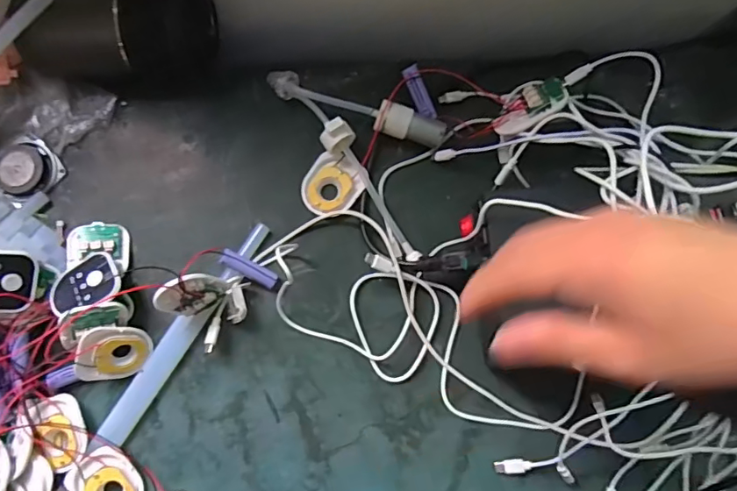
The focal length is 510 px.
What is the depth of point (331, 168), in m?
0.417
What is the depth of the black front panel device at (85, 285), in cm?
42.0
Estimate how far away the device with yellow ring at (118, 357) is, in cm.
41.3
